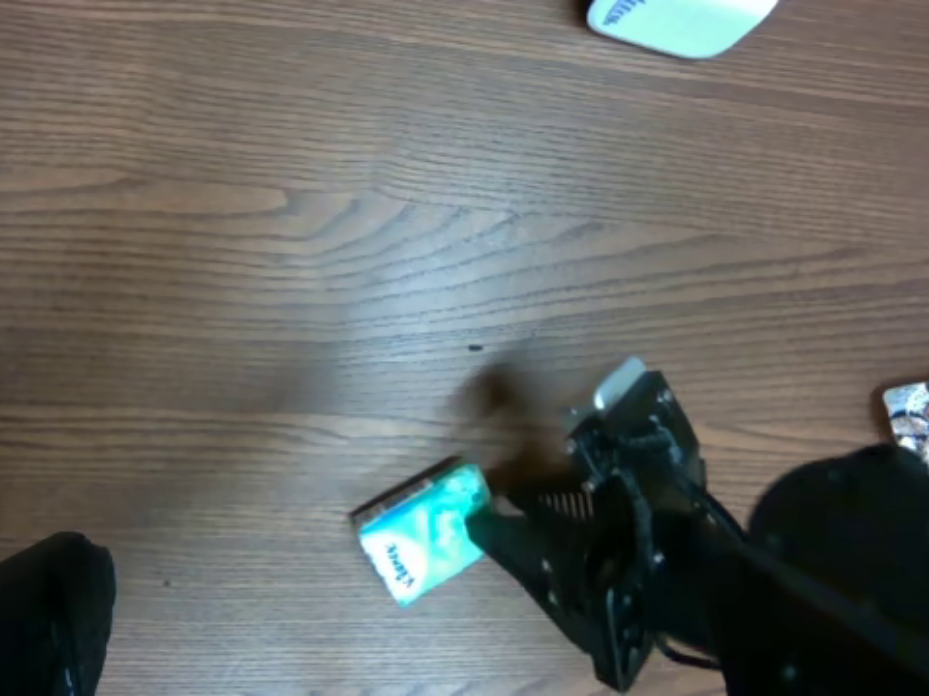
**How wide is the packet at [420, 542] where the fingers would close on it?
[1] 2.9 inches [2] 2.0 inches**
1

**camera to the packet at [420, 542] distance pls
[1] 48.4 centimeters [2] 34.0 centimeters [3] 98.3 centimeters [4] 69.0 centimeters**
2

